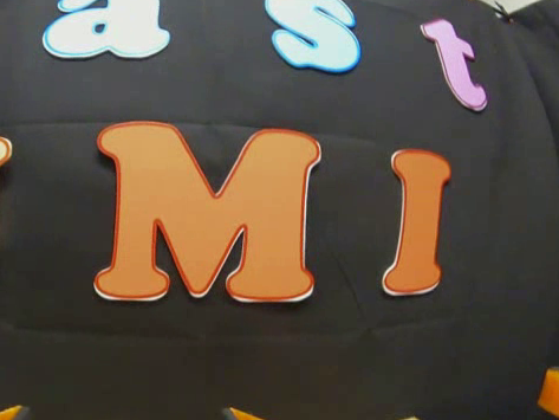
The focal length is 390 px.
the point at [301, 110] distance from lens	69 centimetres.
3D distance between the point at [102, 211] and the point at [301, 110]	42 centimetres.
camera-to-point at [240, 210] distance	66 centimetres.
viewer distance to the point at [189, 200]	63 centimetres.
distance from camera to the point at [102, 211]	59 centimetres.
